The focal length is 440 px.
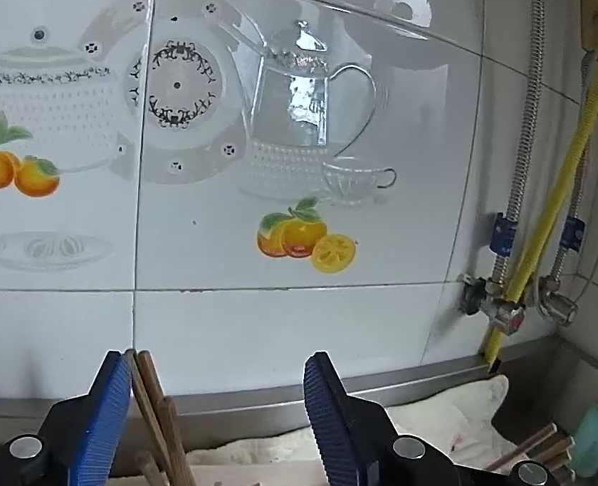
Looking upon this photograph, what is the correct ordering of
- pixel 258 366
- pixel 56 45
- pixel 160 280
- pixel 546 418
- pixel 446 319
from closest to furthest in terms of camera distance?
pixel 56 45, pixel 160 280, pixel 258 366, pixel 446 319, pixel 546 418

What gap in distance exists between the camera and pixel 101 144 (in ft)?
0.96

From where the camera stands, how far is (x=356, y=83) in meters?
0.36

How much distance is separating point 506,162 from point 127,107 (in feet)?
1.35

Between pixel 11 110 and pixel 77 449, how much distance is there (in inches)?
10.96

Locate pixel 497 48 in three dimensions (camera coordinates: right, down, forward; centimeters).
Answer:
(23.1, -21.3, 42.3)

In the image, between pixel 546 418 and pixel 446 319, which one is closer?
pixel 446 319

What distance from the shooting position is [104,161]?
0.30m

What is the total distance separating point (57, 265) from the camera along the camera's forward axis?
0.30m

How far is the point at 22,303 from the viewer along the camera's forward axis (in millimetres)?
298

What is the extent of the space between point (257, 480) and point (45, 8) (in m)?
0.38

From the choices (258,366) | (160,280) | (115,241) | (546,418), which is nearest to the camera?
(115,241)

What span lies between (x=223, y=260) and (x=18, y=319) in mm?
181

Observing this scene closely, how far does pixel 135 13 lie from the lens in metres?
0.27

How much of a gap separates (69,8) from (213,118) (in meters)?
0.14

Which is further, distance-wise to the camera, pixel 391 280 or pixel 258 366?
pixel 391 280

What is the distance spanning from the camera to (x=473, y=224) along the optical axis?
0.48m

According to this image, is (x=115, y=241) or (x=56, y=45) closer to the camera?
(x=56, y=45)

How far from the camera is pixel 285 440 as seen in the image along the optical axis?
406 mm

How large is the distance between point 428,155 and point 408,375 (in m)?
0.25

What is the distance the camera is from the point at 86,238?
30.7cm

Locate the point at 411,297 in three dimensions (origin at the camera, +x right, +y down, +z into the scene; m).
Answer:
(0.124, 0.058, 0.467)

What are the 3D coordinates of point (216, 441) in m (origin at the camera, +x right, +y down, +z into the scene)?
(-0.074, 0.192, 0.389)
